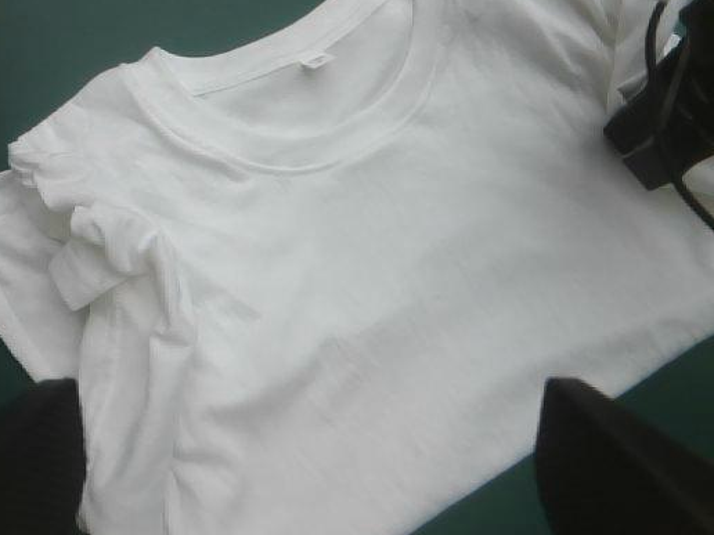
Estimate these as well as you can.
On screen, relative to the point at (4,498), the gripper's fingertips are higher.
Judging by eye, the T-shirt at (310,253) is 36.5 cm from the camera.
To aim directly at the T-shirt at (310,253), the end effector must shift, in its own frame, down.
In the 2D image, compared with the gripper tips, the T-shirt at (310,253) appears higher.
